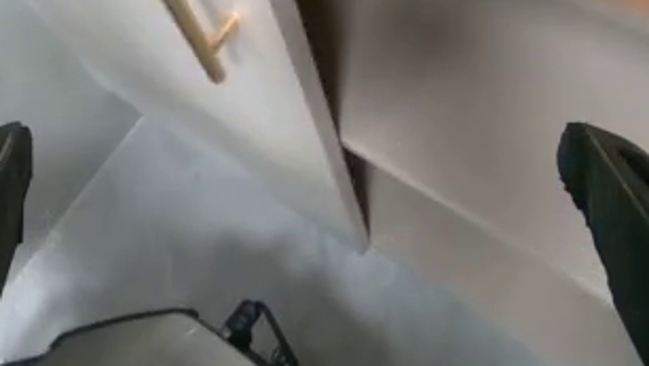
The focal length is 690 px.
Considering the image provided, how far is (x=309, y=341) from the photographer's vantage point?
3.010 ft

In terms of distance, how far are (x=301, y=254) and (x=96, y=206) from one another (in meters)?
0.33

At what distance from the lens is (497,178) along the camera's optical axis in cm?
53.6

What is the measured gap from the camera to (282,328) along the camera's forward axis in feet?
3.05

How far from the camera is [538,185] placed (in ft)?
1.73

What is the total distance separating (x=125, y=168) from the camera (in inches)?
40.75

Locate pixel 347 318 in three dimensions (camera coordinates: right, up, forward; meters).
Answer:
(0.028, -0.175, 0.913)

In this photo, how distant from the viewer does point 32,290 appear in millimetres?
1035

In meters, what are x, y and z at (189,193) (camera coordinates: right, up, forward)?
(-0.200, -0.015, 1.007)

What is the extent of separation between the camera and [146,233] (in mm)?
1010

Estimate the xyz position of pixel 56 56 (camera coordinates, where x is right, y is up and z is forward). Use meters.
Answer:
(-0.317, 0.150, 0.786)

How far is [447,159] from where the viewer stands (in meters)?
0.55

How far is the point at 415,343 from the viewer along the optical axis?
880 millimetres
